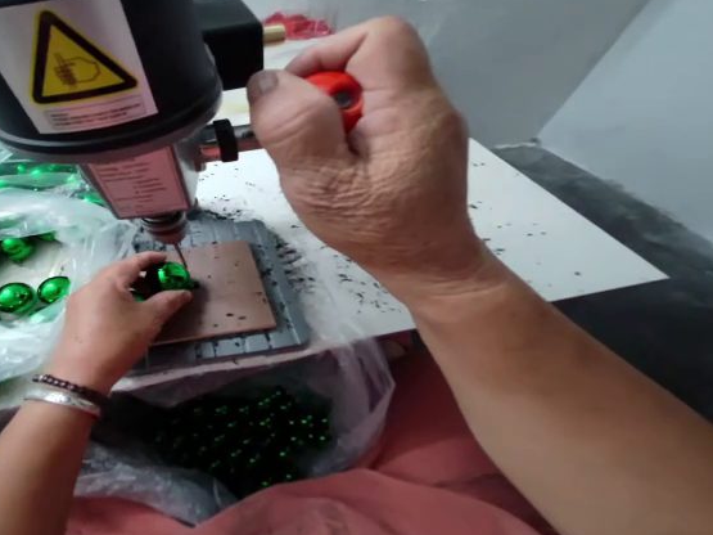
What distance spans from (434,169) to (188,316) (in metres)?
0.262

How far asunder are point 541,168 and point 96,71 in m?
1.739

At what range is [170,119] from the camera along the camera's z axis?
0.373 ft

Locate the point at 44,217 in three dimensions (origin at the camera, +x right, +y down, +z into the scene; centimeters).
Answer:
(-27.9, -5.3, 30.3)

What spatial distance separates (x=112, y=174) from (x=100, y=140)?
0.163ft

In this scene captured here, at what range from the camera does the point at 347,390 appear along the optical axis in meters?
0.404

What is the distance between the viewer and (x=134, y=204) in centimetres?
17.6

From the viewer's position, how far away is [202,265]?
13.95 inches

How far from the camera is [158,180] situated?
6.49 inches

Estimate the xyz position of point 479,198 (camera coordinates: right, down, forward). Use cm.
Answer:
(12.7, -10.2, 50.2)

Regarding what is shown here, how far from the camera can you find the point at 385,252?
0.491 ft

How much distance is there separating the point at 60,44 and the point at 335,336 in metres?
0.332

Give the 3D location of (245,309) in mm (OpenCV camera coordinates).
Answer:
(-87, 48, 334)

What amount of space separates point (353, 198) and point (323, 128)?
30 mm

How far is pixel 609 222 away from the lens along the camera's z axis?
151.3cm

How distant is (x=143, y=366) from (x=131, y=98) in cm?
29.3

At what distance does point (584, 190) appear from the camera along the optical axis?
1572 mm

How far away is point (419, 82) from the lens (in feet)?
0.399
